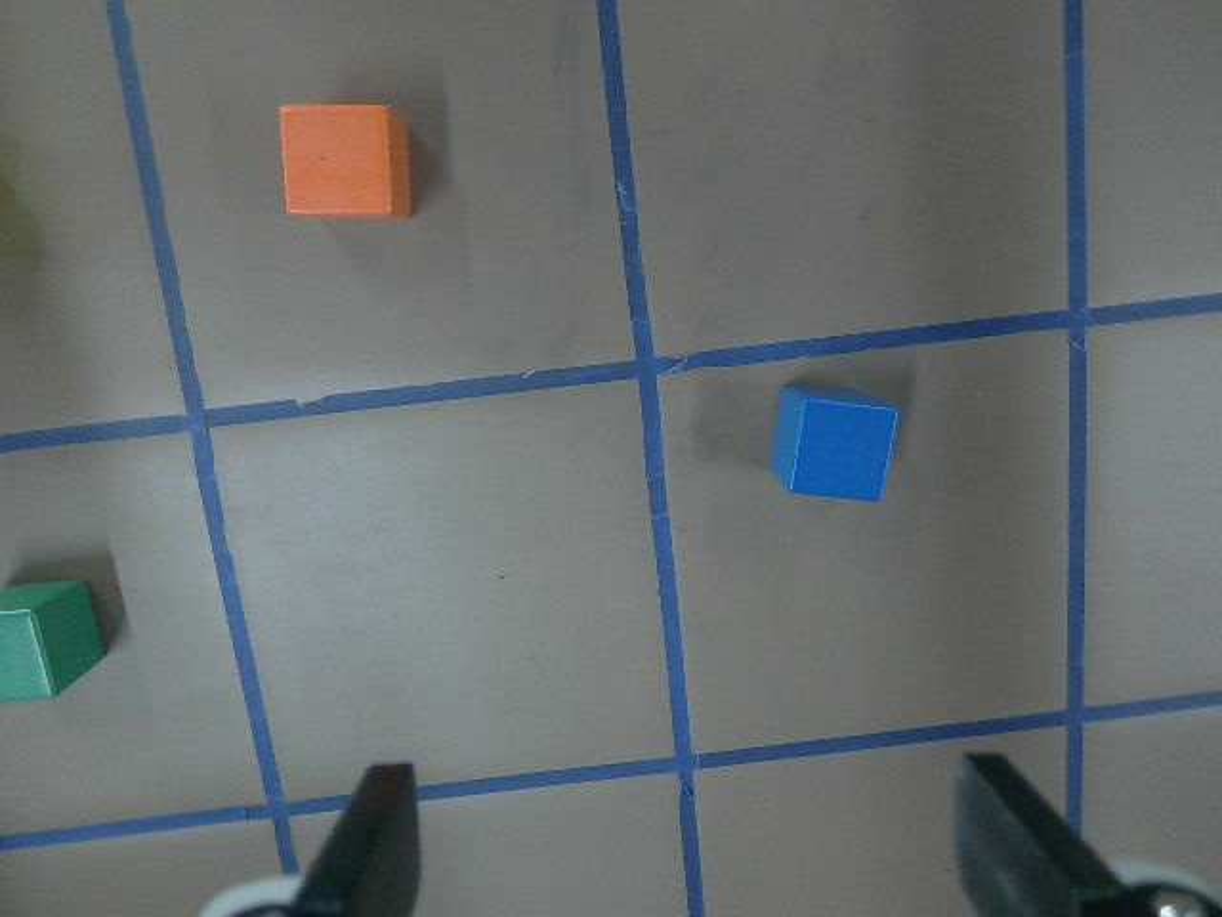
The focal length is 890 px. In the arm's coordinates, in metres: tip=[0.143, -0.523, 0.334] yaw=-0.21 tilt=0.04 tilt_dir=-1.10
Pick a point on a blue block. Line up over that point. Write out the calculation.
Blue block: at (833, 440)
Where the gripper would land: (621, 474)
Offset right in the picture ≈ 0.106 m
Offset up in the picture ≈ 0.024 m
Picture right, in the arm's axes = (cos(yaw), sin(yaw)) = (cos(-0.21), sin(-0.21)) = (0.978, -0.208)
Picture up, in the arm's axes = (-sin(yaw), cos(yaw)) = (0.208, 0.978)
Move = offset right × picture right + offset up × picture up = 0.106 × (0.978, -0.208) + 0.024 × (0.208, 0.978) = (0.109, 0.001) m
Goal = tip + move = (0.143, -0.523) + (0.109, 0.001) = (0.252, -0.522) m
Distance to move = √(0.109² + 0.001²) = 0.109 m
Lined up to begin with (within 0.02 m)? 0.109 ≥ 0.02, so no
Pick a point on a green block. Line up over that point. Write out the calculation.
Green block: at (48, 625)
Where the gripper would land: (621, 474)
Offset right in the picture ≈ -0.305 m
Offset up in the picture ≈ -0.068 m
Picture right, in the arm's axes = (cos(yaw), sin(yaw)) = (cos(-0.21), sin(-0.21)) = (0.978, -0.208)
Picture up, in the arm's axes = (-sin(yaw), cos(yaw)) = (0.208, 0.978)
Move = offset right × picture right + offset up × picture up = -0.305 × (0.978, -0.208) + (-0.068) × (0.208, 0.978) = (-0.312, -0.003) m
Goal = tip + move = (0.143, -0.523) + (-0.312, -0.003) = (-0.169, -0.526) m
Distance to move = √((-0.312)² + (-0.003)²) = 0.312 m
Lined up to begin with (within 0.02 m)? 0.312 ≥ 0.02, so no
